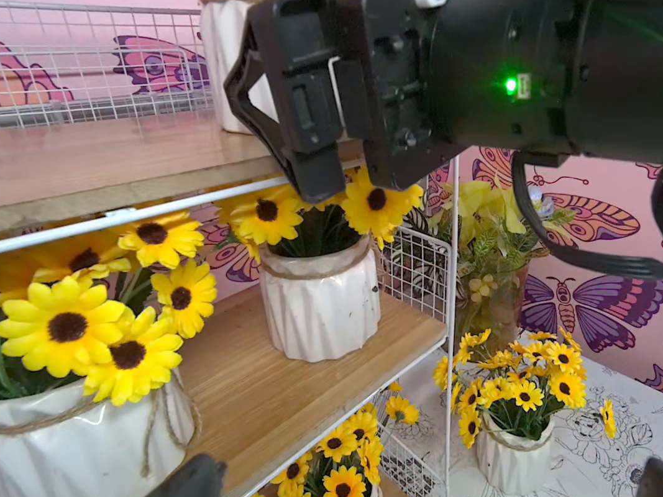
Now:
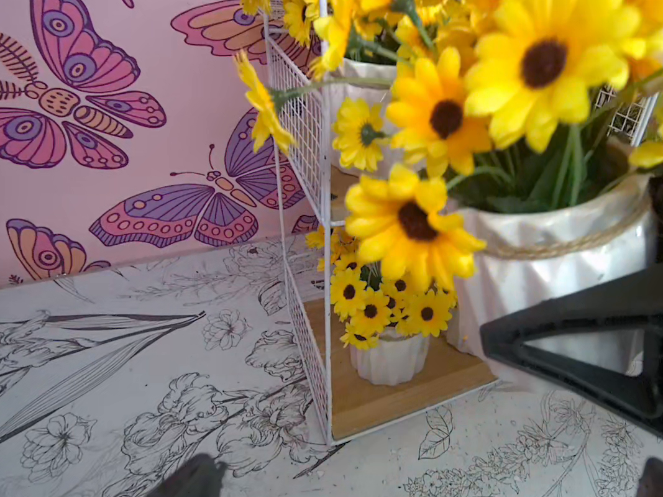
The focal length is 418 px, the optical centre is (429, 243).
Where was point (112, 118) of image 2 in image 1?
out of view
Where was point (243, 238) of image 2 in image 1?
out of view
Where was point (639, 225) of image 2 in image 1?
moved
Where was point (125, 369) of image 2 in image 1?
out of view
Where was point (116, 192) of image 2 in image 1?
out of view
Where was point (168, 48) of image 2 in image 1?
out of view
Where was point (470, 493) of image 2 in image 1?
out of view
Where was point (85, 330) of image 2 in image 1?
out of view
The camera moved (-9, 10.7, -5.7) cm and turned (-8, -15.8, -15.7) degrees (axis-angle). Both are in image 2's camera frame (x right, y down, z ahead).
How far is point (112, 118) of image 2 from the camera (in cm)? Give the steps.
In image 1: out of view, so can't triangulate
Estimated depth ~ 54.1 cm
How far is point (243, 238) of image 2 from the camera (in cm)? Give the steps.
In image 1: out of view, so can't triangulate
Estimated depth ~ 70.3 cm
